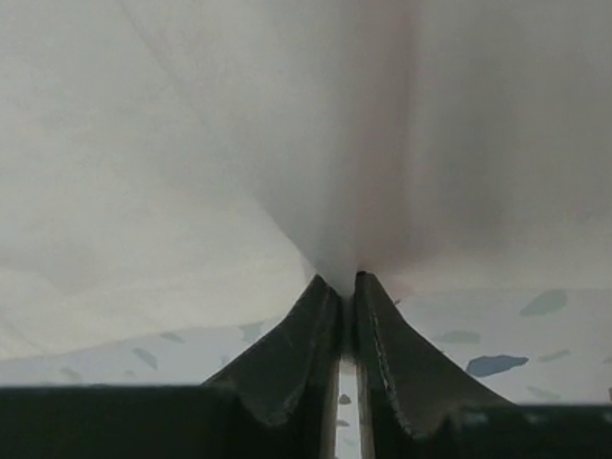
[INFO] the white cloth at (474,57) side-to-side offset from the jaws: 2.5 centimetres to the right
[INFO] forward gripper travel left to the white cloth: 1.4 centimetres
